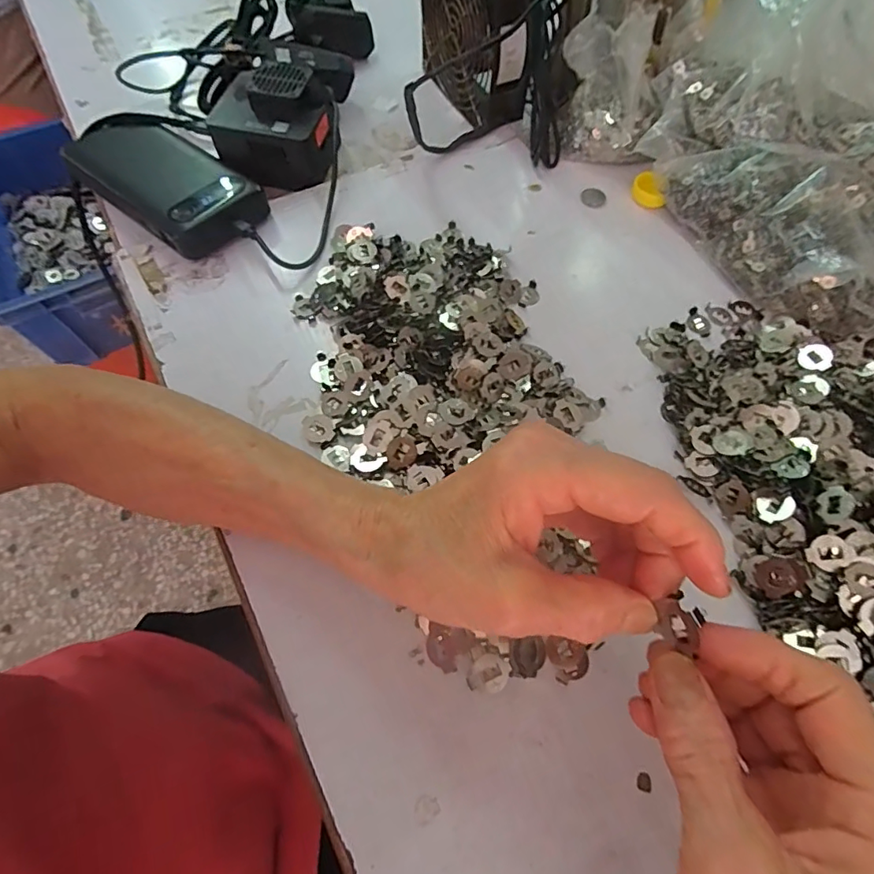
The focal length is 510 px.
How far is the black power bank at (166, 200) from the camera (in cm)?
36.6
